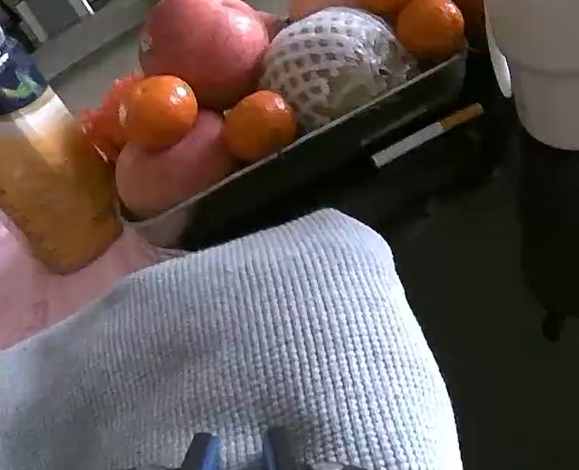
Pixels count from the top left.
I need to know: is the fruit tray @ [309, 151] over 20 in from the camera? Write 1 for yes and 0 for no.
0
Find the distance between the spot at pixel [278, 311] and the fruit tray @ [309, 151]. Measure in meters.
Approx. 0.155 m.
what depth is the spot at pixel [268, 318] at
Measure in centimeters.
Approx. 16.8 cm.
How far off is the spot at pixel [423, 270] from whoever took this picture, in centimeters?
Approx. 26.0 cm.
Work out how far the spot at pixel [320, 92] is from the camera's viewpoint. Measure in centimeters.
Approx. 29.7 cm.
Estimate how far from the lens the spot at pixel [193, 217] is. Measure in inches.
Approx. 12.1 in.
